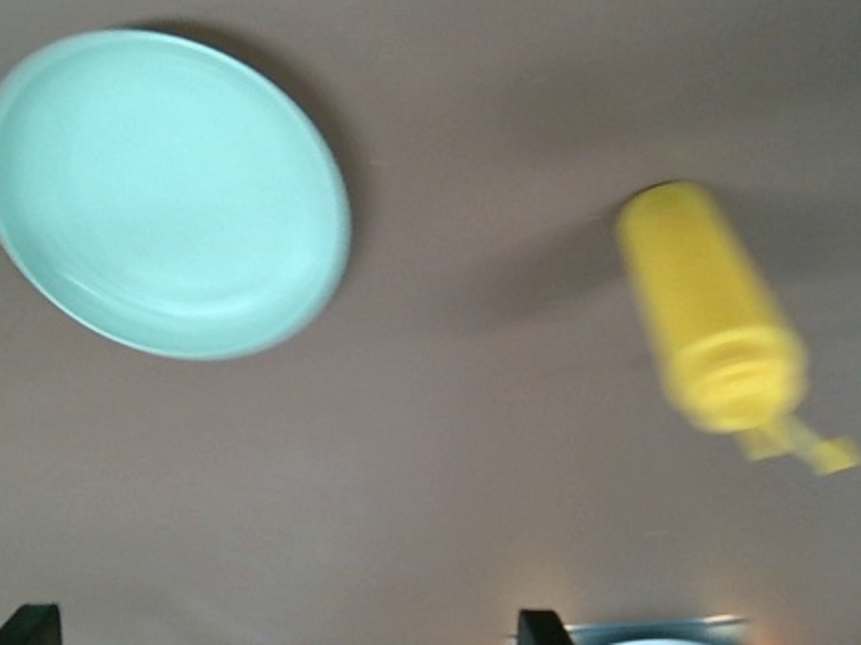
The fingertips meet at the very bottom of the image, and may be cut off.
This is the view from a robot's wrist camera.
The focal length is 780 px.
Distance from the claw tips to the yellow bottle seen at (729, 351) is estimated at twenty-two centimetres.
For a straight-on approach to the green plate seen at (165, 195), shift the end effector nine centimetres left and eleven centimetres up.
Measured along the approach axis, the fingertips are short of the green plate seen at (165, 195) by twenty-nine centimetres.
